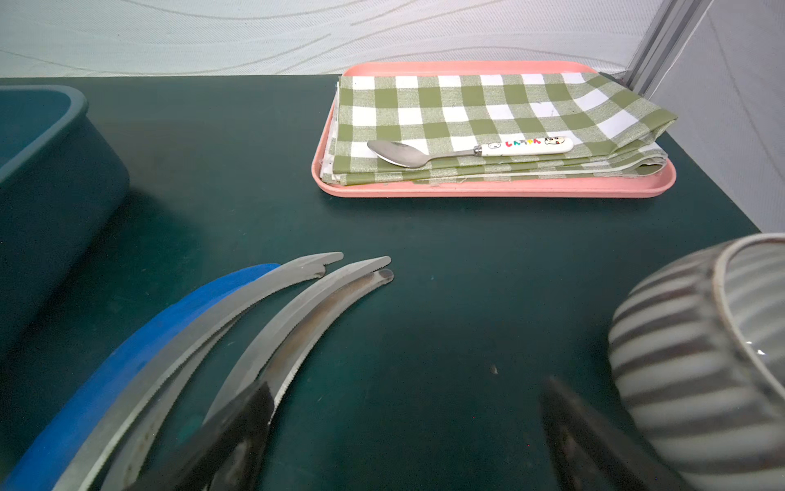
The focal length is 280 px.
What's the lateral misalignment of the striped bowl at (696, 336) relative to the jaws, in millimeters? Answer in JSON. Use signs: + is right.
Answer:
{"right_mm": 110}
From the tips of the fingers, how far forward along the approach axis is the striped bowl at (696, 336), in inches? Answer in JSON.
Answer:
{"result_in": 0.6}
